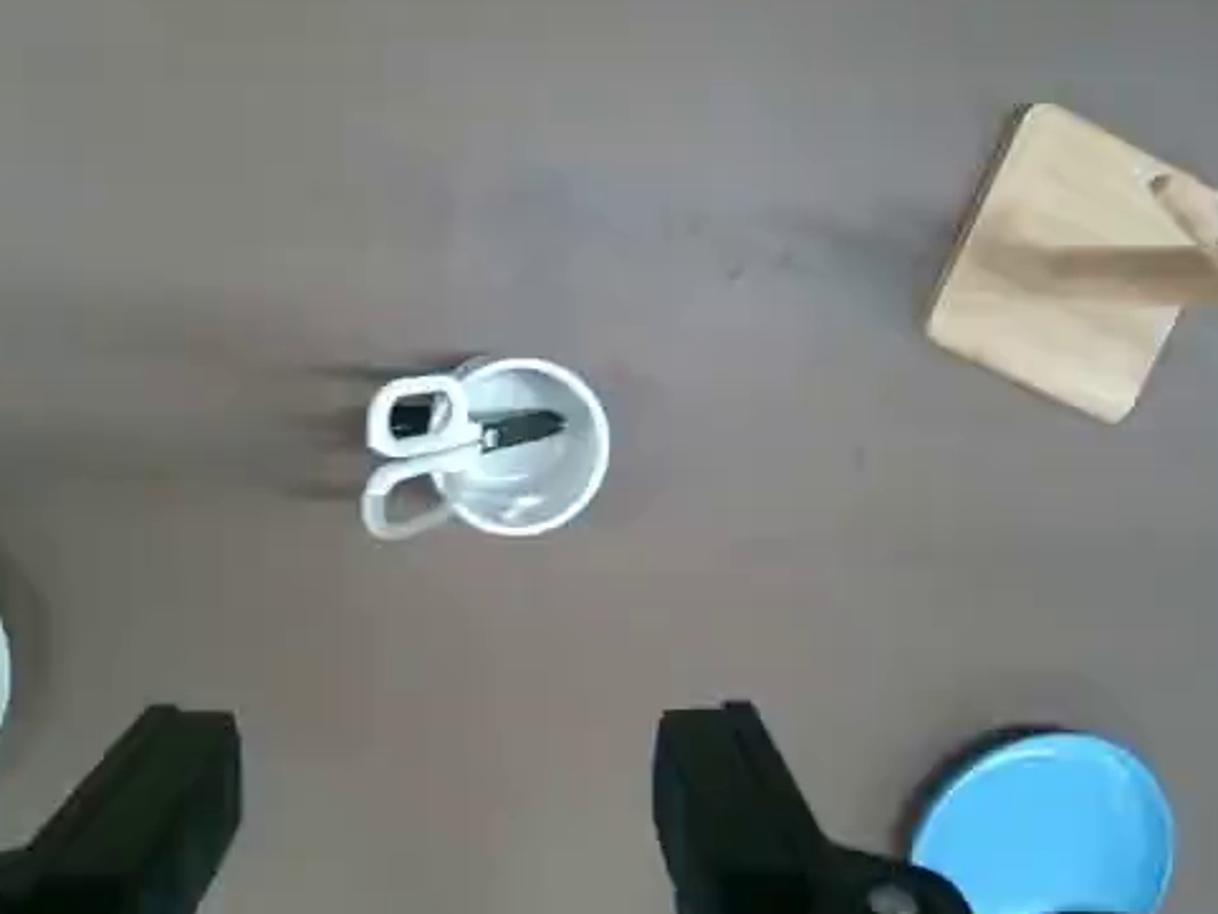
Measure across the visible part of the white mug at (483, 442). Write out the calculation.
True size ~ 9.3 cm
Endpoints: (482, 359), (486, 531)
Size in pixels = sqrt((486 - 482)**2 + (531 - 359)**2) = 172 px
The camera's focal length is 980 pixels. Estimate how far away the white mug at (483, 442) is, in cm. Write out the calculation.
Distance from the camera = focal length * true size / size in pixels = 980 * 9.3 / 172 = 53.0 cm
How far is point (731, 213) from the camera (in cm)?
59.7
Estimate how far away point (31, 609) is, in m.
0.58
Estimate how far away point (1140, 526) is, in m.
0.67
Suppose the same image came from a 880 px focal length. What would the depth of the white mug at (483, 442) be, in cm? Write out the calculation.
Distance from the camera = focal length * true size / size in pixels = 880 * 9.3 / 172 = 47.6 cm
